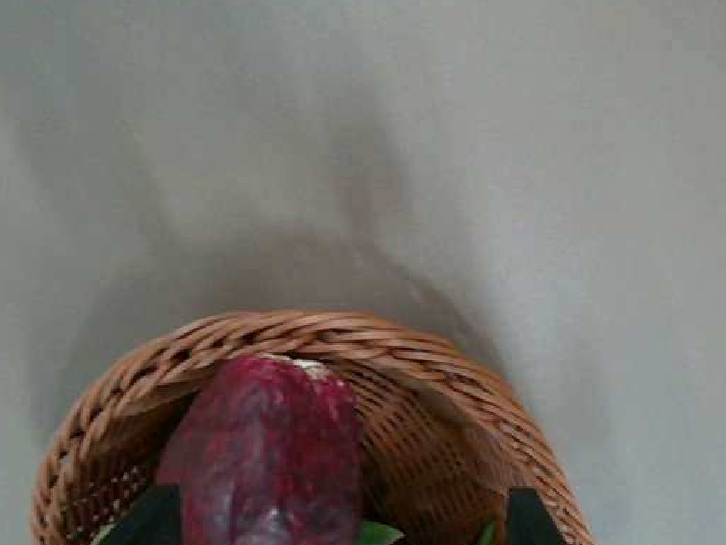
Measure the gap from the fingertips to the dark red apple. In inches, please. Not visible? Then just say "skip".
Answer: 1.4 inches.
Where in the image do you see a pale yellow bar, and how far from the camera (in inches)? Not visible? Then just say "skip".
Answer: skip
